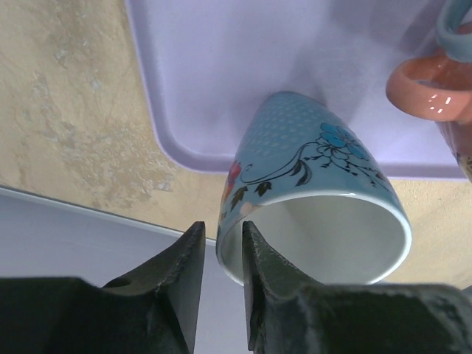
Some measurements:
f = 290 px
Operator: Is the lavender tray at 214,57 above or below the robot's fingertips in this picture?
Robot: above
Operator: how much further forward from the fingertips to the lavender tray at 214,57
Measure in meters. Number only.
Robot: 0.088
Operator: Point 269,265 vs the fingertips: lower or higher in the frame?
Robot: lower
